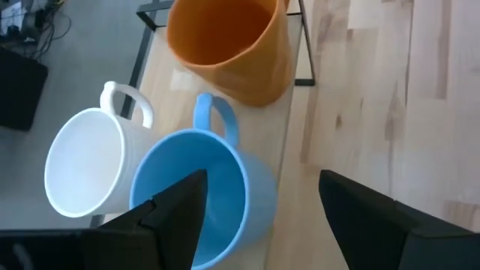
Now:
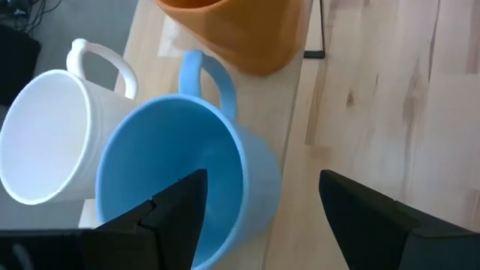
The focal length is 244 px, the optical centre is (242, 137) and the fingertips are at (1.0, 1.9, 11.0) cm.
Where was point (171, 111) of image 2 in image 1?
[188, 142]
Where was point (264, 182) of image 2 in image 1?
[263, 196]
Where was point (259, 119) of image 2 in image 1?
[257, 143]
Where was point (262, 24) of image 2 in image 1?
[259, 72]
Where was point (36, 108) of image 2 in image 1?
[77, 139]
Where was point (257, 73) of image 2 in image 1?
[255, 105]
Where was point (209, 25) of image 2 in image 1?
[218, 75]
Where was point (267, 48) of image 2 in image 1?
[263, 87]
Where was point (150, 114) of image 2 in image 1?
[171, 145]
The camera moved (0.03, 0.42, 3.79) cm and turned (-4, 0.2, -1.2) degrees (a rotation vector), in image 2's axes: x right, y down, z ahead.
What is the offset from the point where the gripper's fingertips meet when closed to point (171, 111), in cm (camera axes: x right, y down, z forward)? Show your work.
Match in image 1: (188, 142)
Lens distortion: small
Without the rotation = (188, 142) rotated by (4, -0.2, 1.2) degrees = (187, 124)
Parallax in x = 187 - 171 = 16 px
Pixels from centre = 187 - 242 = -55 px
Depth = (focal length * move right - pixels from centre * move ahead) / parallax = (244 * 0.03 - (-55) * 3.79) / 16 = (7.32 - (-208.45)) / 16 = 215.77 / 16 = 13.5 cm
Right of the camera = (x - centre x) * depth / focal length = (171 - 242) * 13.5 / 244 = -3.9 cm
Down from the camera = (y - centre y) * depth / focal length = (111 - 137) * 13.5 / 244 = -1.4 cm
Offset = (right, down, depth) - fingertips = (-3.9, -1.4, 13.5) - (1.0, 1.9, 11.0) = (-4.9, -3.3, 2.5) cm
Would closing now pinch that exact spot? no
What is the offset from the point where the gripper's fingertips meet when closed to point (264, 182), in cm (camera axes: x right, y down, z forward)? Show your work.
Match in image 1: (263, 196)
Lens distortion: small
Without the rotation = (263, 196) rotated by (4, -0.2, 1.2) degrees = (261, 179)
Parallax in x = 261 - 264 = -3 px, too small to triangulate
Depth by eye ~ 12.6 cm
Right of the camera = (x - centre x) * depth / focal length = (264 - 242) * 12.6 / 244 = 1.1 cm
Down from the camera = (y - centre y) * depth / focal length = (182 - 137) * 12.6 / 244 = 2.3 cm
Offset = (right, down, depth) - fingertips = (1.1, 2.3, 12.6) - (1.0, 1.9, 11.0) = (0.1, 0.4, 1.6) cm
Would closing now pinch that exact spot? maybe
